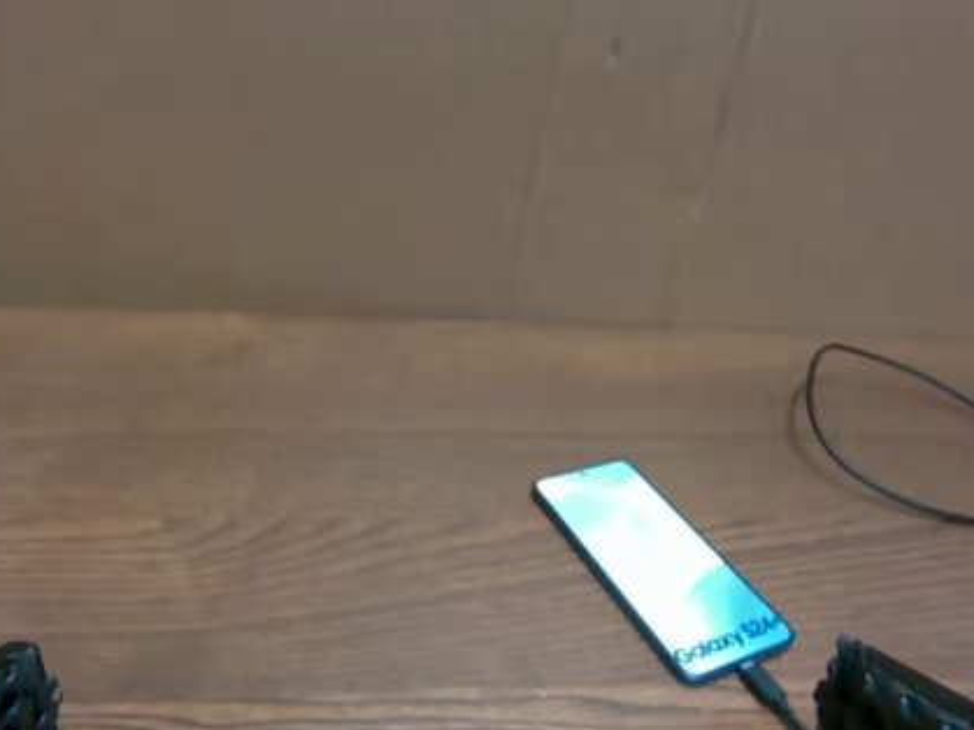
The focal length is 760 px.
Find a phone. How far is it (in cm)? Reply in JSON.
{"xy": [661, 566], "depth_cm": 43.0}
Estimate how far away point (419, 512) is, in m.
0.462
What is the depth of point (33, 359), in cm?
56.5
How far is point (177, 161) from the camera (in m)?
0.590
